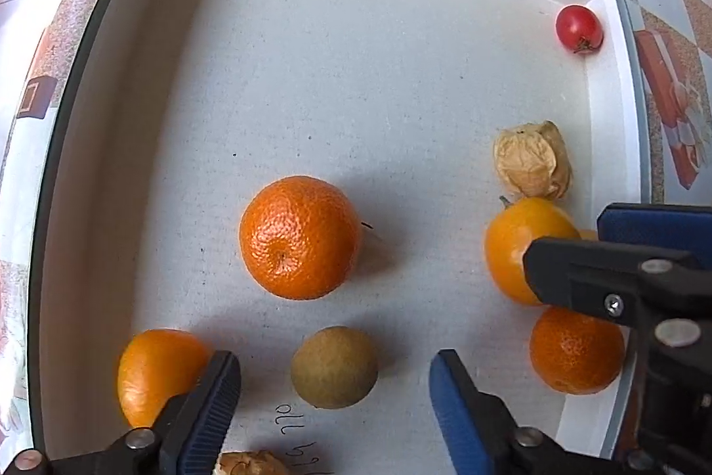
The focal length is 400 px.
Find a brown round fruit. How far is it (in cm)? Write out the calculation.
Pixel: (335, 366)
Edges: (291, 367), (378, 367)
Size in pixels = 378 − 291 = 87 px
True size ≈ 2.7 cm
Depth = focal length × true size ÷ size in pixels = 400 × 2.7 ÷ 87 = 12.4 cm
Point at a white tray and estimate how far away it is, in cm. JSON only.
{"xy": [344, 26], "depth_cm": 14.1}
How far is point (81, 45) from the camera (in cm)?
10.2
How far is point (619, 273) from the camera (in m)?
0.074
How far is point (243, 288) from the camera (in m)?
0.136
